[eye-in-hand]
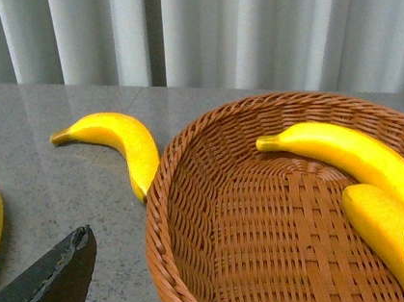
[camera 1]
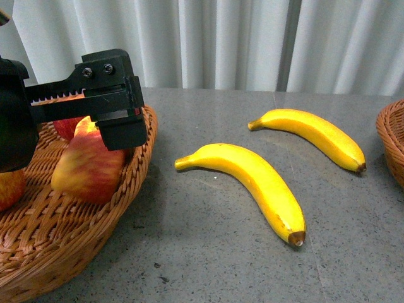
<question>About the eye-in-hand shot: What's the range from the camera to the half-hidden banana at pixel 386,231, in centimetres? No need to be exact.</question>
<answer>27 centimetres</answer>
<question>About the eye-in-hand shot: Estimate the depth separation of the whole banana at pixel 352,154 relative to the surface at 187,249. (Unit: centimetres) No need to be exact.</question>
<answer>9 centimetres</answer>
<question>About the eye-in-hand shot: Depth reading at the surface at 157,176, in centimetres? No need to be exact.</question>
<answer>30 centimetres</answer>
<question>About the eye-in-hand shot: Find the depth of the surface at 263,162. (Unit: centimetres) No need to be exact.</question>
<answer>40 centimetres</answer>
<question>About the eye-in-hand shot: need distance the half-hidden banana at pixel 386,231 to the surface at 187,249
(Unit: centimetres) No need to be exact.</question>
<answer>14 centimetres</answer>
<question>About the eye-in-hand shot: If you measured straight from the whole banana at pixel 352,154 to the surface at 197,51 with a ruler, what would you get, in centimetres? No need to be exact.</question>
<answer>35 centimetres</answer>
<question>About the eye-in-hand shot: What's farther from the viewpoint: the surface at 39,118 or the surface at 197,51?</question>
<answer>the surface at 197,51</answer>
